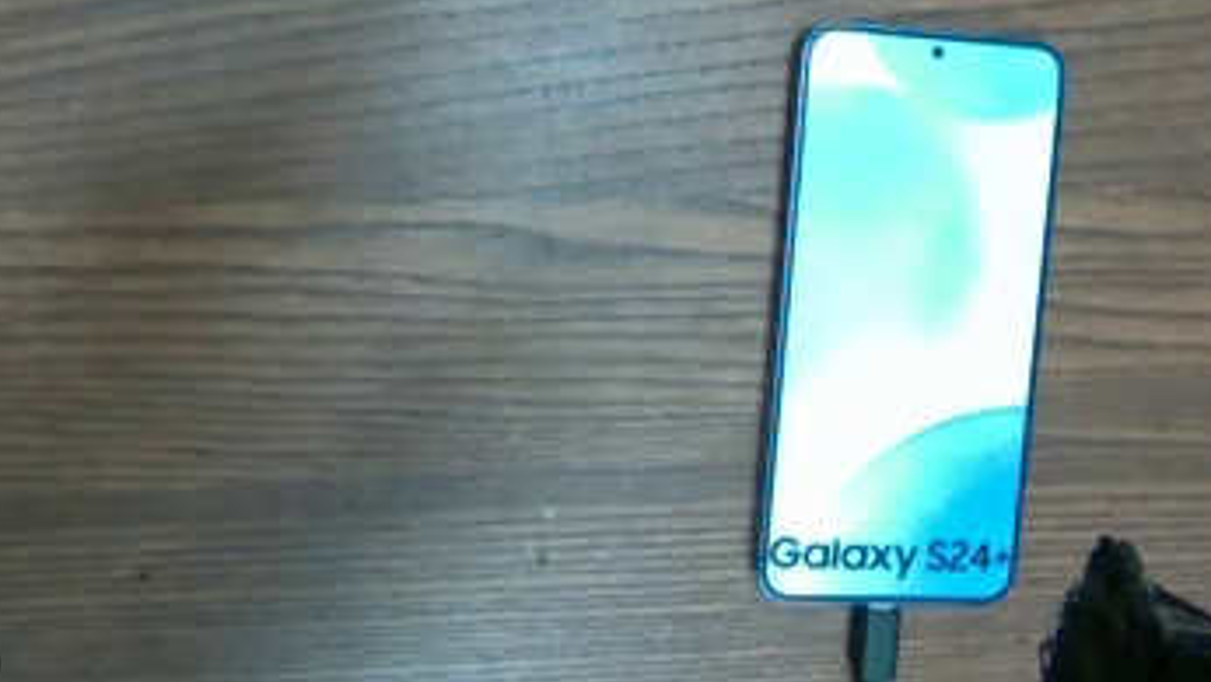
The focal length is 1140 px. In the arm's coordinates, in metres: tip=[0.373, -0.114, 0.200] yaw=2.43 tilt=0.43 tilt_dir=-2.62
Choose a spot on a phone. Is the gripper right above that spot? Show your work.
Phone: at (925, 159)
Going straight down, the gripper lands at: (413, 316)
Error right in the picture: about 0.138 m
Error up in the picture: about 0.042 m
Picture right, in the arm's axes = (cos(yaw), sin(yaw)) = (cos(2.43), sin(2.43)) = (-0.757, 0.653)
Picture up, in the arm's axes = (-sin(yaw), cos(yaw)) = (-0.653, -0.757)
Move = error right * picture right + error up * picture up = 0.138 * (-0.757, 0.653) + 0.042 * (-0.653, -0.757) = (-0.132, 0.058) m
Goal = tip + move = (0.373, -0.114) + (-0.132, 0.058) = (0.241, -0.056) m
Length of the move = sqrt((-0.132)^2 + 0.058^2) = 0.144 m
Lined up (within 0.02 m)? 0.144 >= 0.02, so no
